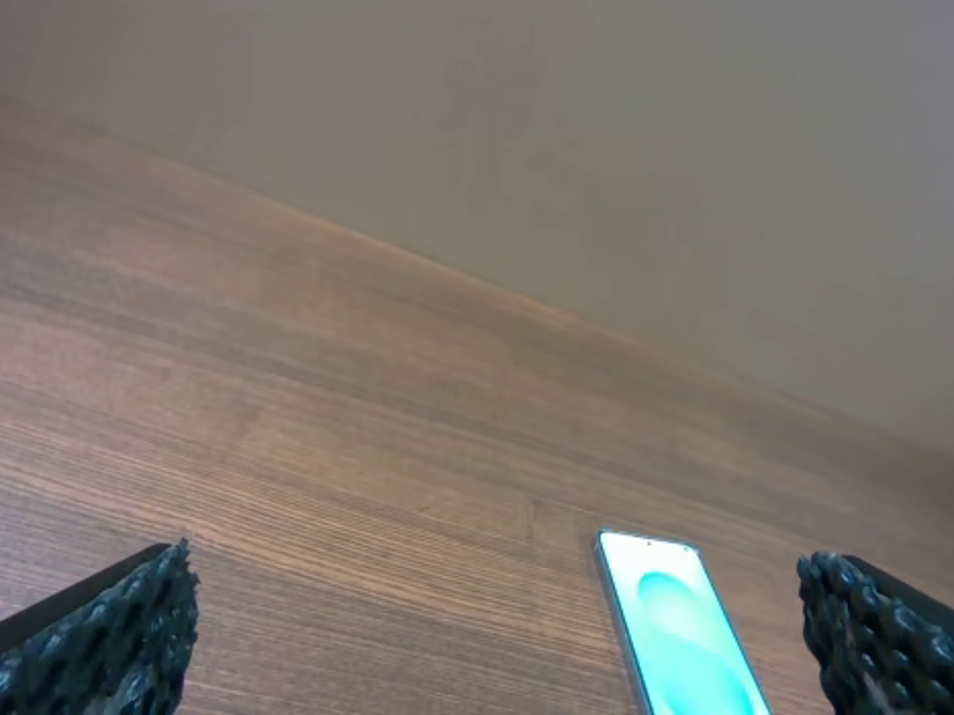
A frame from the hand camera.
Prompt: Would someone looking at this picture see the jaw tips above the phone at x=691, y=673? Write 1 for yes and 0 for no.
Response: 1.

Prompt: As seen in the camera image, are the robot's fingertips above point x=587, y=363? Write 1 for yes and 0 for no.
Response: 0.

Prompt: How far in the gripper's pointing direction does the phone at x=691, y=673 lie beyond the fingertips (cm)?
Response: About 14.9 centimetres.

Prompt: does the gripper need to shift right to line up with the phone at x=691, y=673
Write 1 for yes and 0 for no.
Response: 1

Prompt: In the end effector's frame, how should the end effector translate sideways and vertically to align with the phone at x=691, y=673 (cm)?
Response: Right: 8.7 centimetres, down: 21.1 centimetres.

